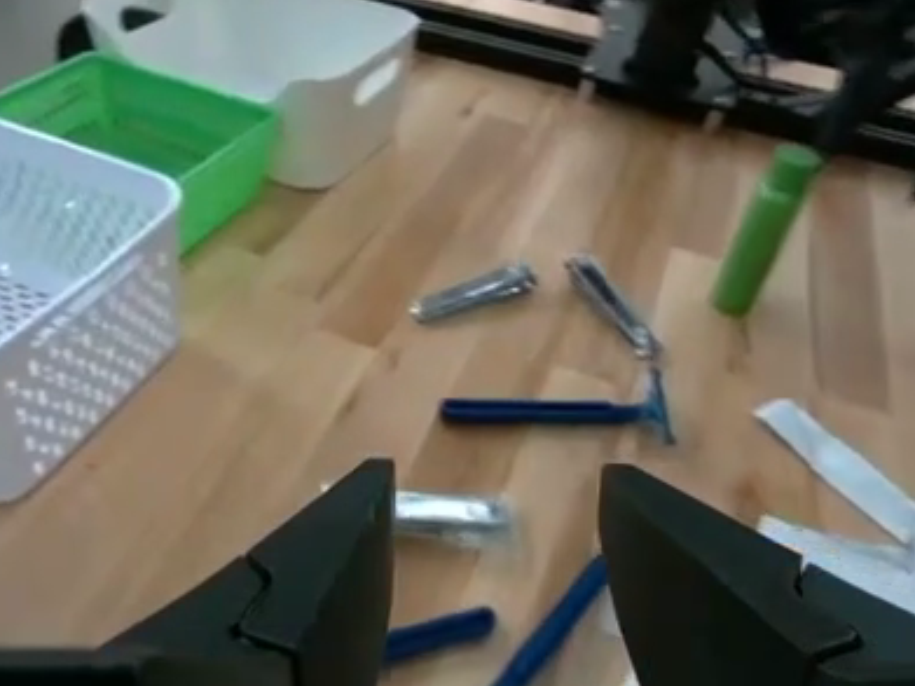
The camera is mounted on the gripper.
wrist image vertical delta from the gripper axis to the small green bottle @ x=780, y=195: up: 1 cm
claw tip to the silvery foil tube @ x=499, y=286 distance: 33 cm
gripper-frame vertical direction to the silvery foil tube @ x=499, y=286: down
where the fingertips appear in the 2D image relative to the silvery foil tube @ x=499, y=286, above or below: below
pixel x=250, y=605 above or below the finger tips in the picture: below
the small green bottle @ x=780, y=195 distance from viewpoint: 40 cm
